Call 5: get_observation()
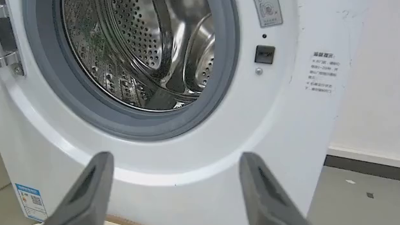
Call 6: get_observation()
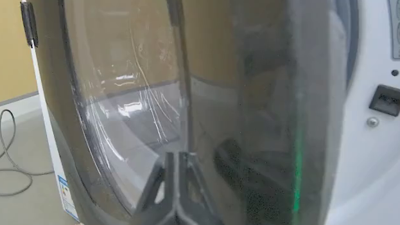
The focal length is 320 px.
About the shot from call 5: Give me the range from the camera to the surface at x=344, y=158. 960 millimeters
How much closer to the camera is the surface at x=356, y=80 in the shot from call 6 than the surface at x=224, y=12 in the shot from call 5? 136 millimeters
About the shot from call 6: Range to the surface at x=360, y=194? 275 millimeters
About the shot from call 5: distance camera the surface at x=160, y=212 559 millimeters
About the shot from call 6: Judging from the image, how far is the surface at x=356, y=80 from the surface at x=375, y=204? 105 millimeters
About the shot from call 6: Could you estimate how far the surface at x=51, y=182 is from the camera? 810 millimeters
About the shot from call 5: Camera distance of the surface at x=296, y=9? 364 millimeters
